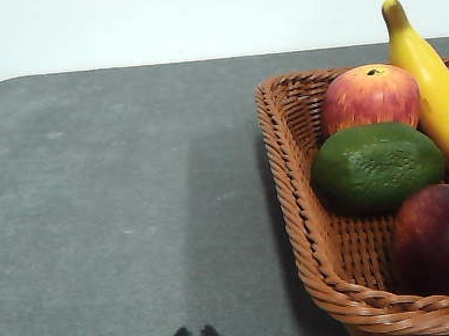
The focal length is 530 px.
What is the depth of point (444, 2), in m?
0.690
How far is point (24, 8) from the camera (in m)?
0.666
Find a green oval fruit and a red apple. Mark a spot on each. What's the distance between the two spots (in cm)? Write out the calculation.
Green oval fruit: pixel (369, 166), depth ≈ 31.4 cm
Red apple: pixel (377, 93), depth ≈ 36.0 cm
Difference in the image plane ≈ 5.8 cm
Depth difference = 36.0 - 31.4 = 4.6 cm
Distance = sqrt(difference in the image plane^2 + depth difference^2) = sqrt(5.8^2 + 4.6^2) = 7.4 cm
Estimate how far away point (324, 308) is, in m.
0.212
